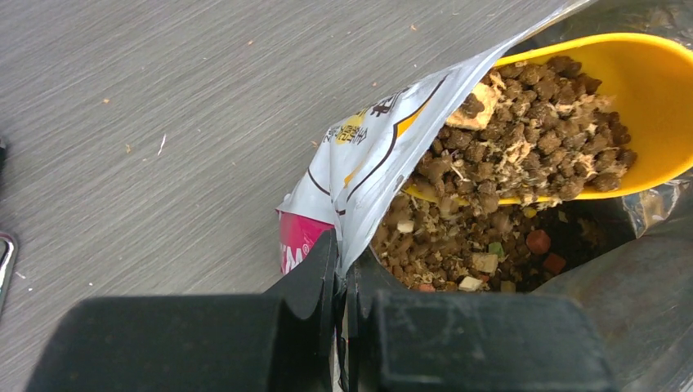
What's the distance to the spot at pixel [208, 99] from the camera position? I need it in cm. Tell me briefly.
Estimated at 40.1 centimetres.
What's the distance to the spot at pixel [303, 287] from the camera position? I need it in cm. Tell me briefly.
Estimated at 8.5 centimetres.
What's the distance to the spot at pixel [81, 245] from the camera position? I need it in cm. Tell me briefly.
Estimated at 36.0 centimetres.
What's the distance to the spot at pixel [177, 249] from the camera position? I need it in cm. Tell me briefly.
Estimated at 36.8 centimetres.
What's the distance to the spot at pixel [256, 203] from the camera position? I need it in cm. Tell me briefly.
Estimated at 38.5 centimetres.
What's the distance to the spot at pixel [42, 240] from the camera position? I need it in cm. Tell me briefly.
Estimated at 35.7 centimetres.
